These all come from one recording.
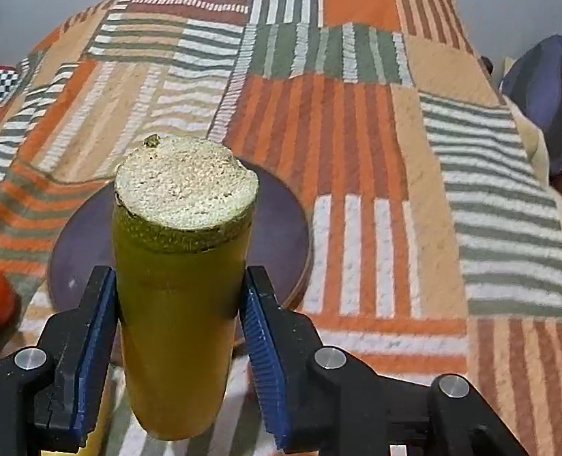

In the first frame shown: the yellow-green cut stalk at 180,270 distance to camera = 8.7 cm
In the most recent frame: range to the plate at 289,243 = 28.9 cm
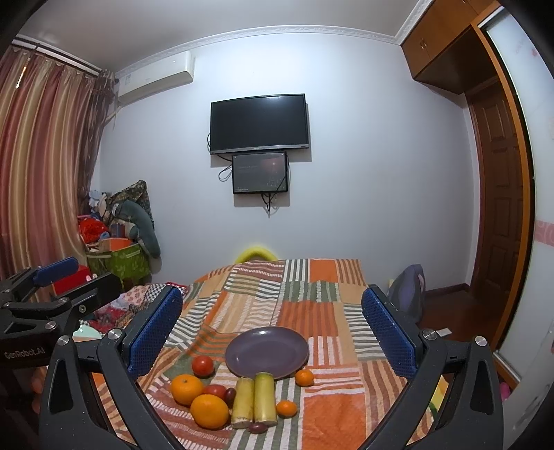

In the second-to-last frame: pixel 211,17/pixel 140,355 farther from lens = pixel 211,17
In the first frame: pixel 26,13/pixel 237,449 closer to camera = pixel 237,449
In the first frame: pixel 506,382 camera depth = 22.7 cm
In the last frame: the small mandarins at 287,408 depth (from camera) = 25.6 cm
